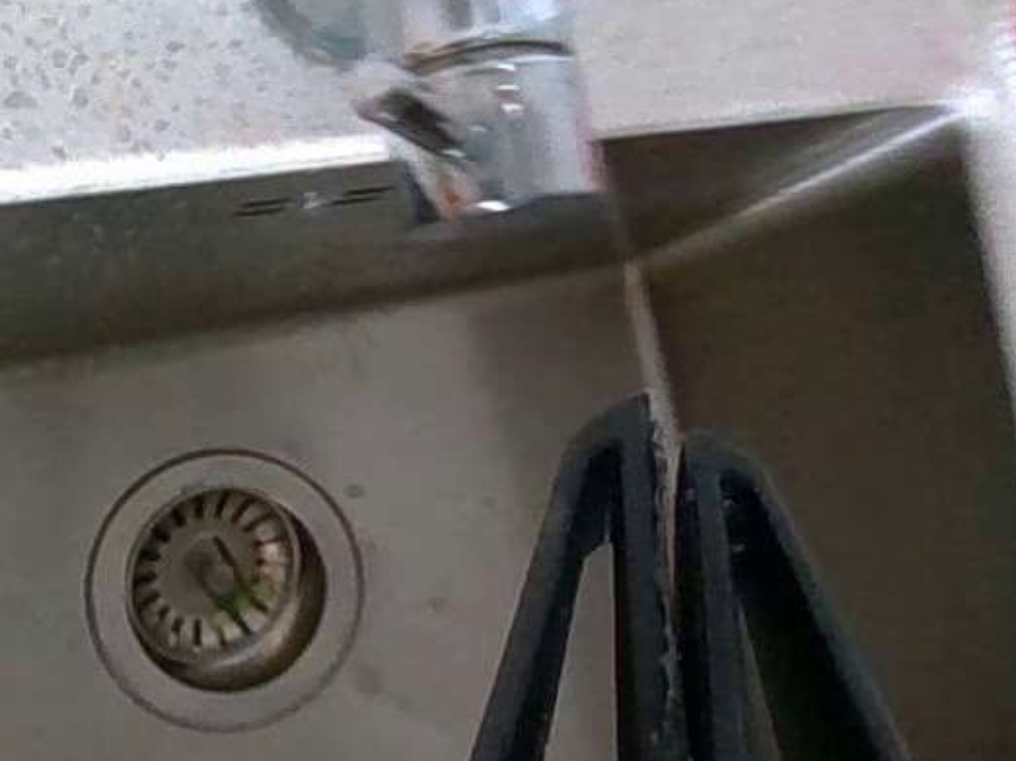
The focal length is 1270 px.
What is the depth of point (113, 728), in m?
0.51
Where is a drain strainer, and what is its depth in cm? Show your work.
Position in the image: (222, 563)
Edge pixels: (224, 452), (224, 728)
Size in the image = 728 - 452 = 276 px
Actual size ~ 11.7 cm
Depth = focal length * actual size / size in the image = 1270 * 11.7 / 276 = 53.8 cm
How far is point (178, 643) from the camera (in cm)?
52.4
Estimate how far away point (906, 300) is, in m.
0.50
